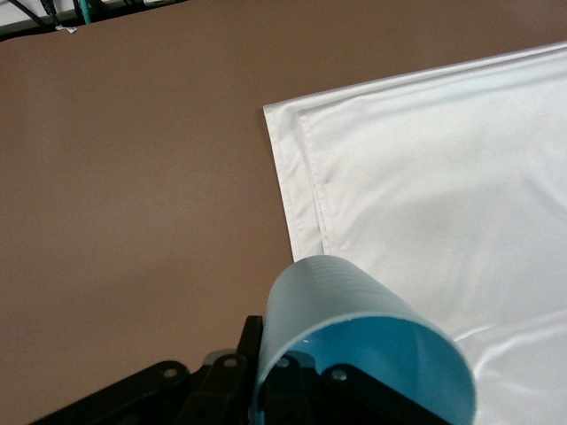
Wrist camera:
- Find the real distance, not the image one, between the spot at (89, 327) and the spot at (462, 250). Use inches. Digits only.
= 20.5
- Find the real distance, not the image one, between the cup @ (362, 350) and the spot at (508, 173). Use inches. Digits only.
= 15.7
- Find the real distance, not the image one, between the spot at (169, 112) and the spot at (391, 391). Use inches. Digits only.
= 17.2
- Find the real distance, not the image one, between the spot at (330, 109) and the spot at (501, 177). Use inches. Digits only.
= 9.8
- Where along the depth axis is the spot at (501, 177), counting from the camera, in inches? Digits only.
= 18.0
- the cup @ (362, 350) further from lens than the spot at (330, 109)
= no
- What's the depth of the spot at (508, 173) in this frame, in inches? Digits only.
= 18.0
- How far is the spot at (89, 327) from me, looking through this camera, in inches? Digits only.
= 18.5
